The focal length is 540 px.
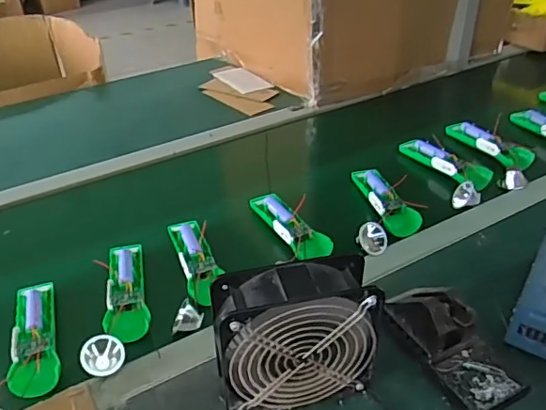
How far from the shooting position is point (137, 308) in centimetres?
61.0

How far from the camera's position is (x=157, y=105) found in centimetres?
106.9

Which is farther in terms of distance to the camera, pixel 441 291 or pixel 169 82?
pixel 169 82

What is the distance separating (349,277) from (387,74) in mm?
599

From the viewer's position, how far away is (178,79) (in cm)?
109.6

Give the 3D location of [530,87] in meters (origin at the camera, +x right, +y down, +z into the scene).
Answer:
(0.484, -0.221, 1.035)

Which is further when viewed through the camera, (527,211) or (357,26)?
(357,26)

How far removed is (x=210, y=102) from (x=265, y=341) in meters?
0.665

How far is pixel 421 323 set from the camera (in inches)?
21.74

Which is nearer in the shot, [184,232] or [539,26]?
[184,232]

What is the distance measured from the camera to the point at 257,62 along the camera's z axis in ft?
3.559

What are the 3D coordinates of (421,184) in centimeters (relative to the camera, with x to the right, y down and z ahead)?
(22.6, -3.1, 83.2)

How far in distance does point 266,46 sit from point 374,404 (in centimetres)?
72.6

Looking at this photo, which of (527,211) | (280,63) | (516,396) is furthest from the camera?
(280,63)

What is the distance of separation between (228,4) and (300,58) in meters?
0.215

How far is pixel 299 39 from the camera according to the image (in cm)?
91.5

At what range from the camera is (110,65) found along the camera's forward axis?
9.015 feet

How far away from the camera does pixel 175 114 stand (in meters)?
1.041

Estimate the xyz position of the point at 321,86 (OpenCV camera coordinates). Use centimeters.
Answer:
(8.6, -20.8, 95.3)

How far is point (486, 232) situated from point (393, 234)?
0.370 feet

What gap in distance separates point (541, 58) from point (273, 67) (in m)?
0.501

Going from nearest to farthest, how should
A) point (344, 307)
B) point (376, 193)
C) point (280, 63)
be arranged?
point (344, 307)
point (376, 193)
point (280, 63)

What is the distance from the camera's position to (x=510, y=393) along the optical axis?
0.519m
